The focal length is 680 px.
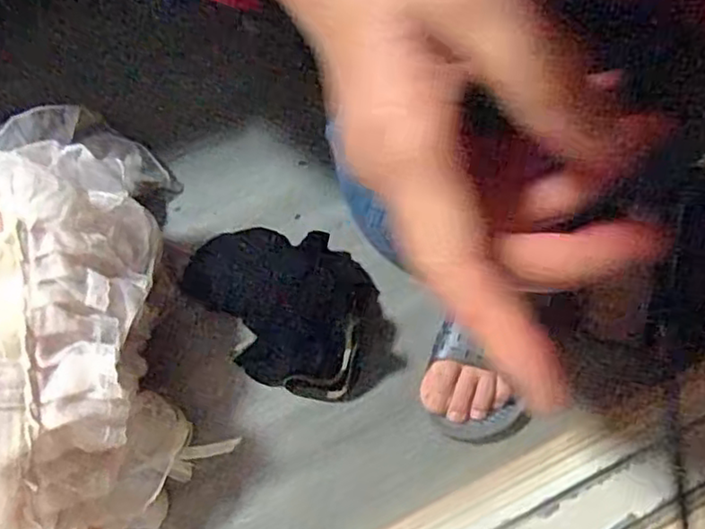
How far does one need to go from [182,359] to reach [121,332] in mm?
141

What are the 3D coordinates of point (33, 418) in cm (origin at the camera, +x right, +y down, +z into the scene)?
(-22.1, 10.6, 44.4)

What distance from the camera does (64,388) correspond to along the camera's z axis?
1.521 ft

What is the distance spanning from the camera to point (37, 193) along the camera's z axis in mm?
502

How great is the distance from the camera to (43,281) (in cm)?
48.9

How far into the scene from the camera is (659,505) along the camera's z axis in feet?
1.608

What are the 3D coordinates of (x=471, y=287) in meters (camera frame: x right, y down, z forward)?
(0.032, 0.006, 0.189)

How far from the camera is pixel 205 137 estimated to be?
0.723m

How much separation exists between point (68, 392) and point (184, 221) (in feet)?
0.891

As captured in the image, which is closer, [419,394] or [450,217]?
[450,217]

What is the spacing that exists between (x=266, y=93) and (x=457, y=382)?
365 millimetres

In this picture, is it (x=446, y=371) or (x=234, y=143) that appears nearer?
(x=446, y=371)

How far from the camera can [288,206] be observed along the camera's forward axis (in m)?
0.716

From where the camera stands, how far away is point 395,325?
0.678 m

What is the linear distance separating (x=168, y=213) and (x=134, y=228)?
135mm

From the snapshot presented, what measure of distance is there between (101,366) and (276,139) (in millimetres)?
351

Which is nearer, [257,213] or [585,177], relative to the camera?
[585,177]

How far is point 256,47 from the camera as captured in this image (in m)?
0.729

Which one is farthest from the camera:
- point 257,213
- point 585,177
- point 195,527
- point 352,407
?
point 257,213

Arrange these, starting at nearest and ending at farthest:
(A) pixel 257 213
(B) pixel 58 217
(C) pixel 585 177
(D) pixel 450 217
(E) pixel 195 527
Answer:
(D) pixel 450 217, (C) pixel 585 177, (B) pixel 58 217, (E) pixel 195 527, (A) pixel 257 213

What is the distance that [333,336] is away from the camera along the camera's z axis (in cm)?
61.9

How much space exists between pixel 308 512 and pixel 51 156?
38.1 cm

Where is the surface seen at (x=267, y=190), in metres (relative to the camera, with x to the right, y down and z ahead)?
(-0.091, -0.078, 0.716)
